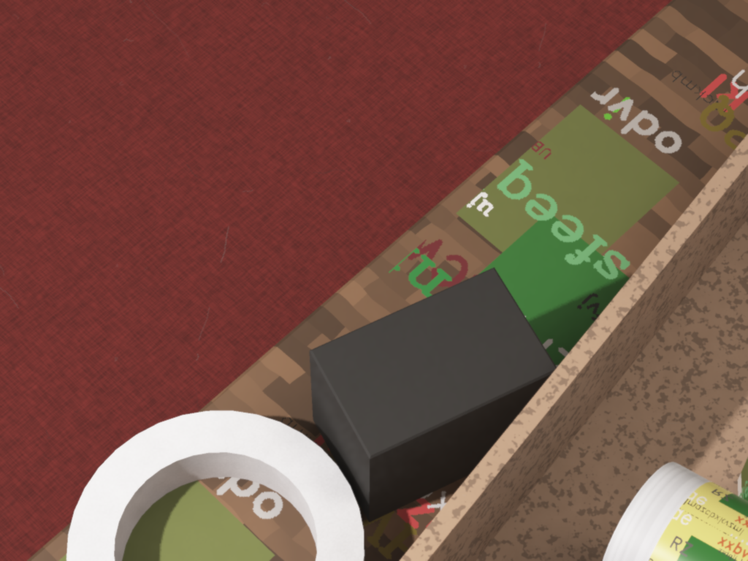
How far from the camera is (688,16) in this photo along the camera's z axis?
860 mm

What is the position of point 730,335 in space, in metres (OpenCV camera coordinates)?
(0.146, 0.023, 0.777)

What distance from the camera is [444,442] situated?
0.707 metres

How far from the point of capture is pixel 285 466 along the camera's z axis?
2.379 feet

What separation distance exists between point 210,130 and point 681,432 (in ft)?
2.926

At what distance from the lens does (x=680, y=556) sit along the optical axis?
637 mm

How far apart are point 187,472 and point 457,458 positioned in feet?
0.346

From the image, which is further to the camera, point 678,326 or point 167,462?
point 678,326

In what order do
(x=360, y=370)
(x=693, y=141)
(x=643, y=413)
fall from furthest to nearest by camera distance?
(x=693, y=141)
(x=643, y=413)
(x=360, y=370)

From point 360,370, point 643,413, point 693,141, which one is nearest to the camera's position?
point 360,370

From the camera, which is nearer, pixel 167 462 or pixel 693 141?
pixel 167 462

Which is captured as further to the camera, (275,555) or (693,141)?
(693,141)

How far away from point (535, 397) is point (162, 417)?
2.656 feet

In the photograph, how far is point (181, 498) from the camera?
0.744 meters

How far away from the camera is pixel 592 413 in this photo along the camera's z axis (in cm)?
75.8

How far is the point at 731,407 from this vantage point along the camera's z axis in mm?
762

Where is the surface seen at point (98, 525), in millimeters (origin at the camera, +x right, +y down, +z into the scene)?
(-103, 92, 713)

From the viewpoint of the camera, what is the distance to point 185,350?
4.881 feet

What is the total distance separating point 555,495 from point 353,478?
8.0 centimetres

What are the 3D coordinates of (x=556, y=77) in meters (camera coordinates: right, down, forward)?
(0.156, -0.173, 1.617)

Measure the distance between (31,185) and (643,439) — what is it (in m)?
0.907

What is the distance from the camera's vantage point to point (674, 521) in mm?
642

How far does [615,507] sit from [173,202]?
0.867 meters
